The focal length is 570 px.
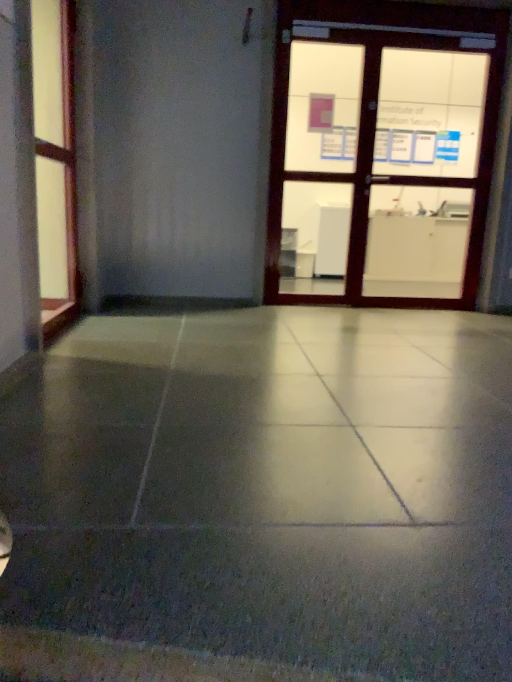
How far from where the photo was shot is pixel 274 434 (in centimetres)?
203

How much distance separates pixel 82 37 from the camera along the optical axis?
12.2ft

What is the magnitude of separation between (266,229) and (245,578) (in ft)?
11.9

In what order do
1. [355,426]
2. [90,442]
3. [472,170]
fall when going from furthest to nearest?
[472,170], [355,426], [90,442]

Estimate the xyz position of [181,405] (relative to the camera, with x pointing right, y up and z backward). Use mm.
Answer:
(-293, -284, -2270)

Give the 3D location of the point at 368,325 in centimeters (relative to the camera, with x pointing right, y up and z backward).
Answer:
(81, 6, -411)

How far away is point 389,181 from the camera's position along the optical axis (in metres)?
4.71

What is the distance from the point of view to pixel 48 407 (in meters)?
2.18

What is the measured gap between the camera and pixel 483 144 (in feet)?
15.3

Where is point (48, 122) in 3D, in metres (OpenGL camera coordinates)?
(-1.42, 1.45, -3.93)

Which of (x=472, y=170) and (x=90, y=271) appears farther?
(x=472, y=170)

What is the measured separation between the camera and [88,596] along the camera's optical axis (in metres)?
1.14

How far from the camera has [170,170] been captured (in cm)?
448

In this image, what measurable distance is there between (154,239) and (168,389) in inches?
93.4

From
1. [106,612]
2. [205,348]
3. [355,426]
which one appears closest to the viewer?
[106,612]

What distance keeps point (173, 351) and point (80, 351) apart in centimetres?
49

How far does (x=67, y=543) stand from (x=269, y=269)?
3.56 meters

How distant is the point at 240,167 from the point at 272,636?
3.91 m

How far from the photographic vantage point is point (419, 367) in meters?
2.98

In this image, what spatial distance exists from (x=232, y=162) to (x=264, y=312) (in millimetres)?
1201

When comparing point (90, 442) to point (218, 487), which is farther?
point (90, 442)

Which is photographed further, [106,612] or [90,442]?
[90,442]

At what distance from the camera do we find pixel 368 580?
1226 mm
